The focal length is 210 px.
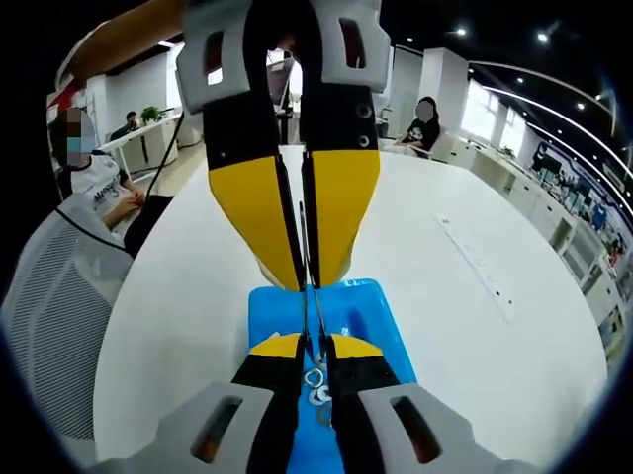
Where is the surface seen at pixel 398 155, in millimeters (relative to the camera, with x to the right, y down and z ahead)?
(328, -354, 767)

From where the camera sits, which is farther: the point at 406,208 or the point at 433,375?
the point at 406,208

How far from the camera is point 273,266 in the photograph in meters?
0.068

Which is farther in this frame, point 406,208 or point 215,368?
point 406,208

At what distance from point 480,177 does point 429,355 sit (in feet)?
10.213

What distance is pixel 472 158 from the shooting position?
86.23 inches

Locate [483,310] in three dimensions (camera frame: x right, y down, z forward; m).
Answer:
(0.246, 0.104, 0.228)

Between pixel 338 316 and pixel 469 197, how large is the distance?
607 millimetres

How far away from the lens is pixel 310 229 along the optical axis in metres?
0.067

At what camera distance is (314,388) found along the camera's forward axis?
155 millimetres

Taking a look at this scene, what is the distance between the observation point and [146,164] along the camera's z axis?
2427 mm

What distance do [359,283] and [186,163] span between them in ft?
10.933

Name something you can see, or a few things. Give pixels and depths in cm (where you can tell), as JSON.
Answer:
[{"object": "power strip", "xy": [475, 259], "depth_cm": 31.3}, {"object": "thin metal tweezers", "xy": [311, 316]}]

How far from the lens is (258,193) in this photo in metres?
0.057

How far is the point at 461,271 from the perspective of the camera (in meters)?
0.289

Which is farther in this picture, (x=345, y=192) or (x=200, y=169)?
(x=200, y=169)

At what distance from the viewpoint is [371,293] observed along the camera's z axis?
0.194 m

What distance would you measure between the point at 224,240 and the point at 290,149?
0.492 metres
